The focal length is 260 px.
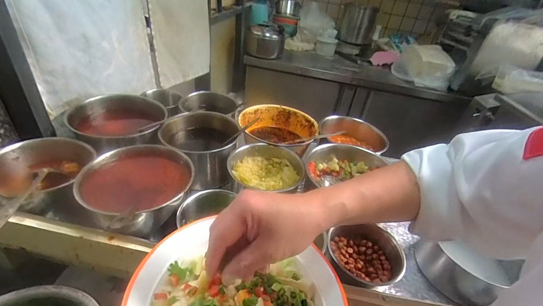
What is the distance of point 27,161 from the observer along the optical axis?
46.9 centimetres

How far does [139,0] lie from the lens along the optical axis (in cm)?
74.3

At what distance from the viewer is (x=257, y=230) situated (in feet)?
0.743

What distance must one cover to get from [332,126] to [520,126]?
0.994m

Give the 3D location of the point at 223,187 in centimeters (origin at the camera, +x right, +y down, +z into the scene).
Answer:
(-10.9, 7.9, 60.4)

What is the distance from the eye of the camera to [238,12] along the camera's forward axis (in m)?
1.414

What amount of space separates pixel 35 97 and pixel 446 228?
67.4 centimetres

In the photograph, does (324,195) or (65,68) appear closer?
(324,195)

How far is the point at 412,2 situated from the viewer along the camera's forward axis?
6.156ft

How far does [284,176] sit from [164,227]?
23.4 centimetres

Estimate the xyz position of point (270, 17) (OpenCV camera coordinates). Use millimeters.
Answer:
(-7, -986, 1912)

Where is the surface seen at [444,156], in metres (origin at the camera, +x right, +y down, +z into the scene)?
(0.204, 0.004, 0.310)

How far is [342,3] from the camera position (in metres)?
1.741

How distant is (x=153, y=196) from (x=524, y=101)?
1.496m

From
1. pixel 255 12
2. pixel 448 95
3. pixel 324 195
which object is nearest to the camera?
pixel 324 195

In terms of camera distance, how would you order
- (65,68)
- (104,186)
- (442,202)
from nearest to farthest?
(442,202) < (104,186) < (65,68)

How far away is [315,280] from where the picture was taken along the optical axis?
320mm

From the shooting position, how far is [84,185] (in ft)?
1.306

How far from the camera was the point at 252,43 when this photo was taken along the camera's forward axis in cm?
149.8

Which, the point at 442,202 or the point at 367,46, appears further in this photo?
the point at 367,46

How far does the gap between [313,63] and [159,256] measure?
1487mm

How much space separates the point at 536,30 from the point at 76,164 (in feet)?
6.307

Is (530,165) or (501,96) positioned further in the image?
(501,96)
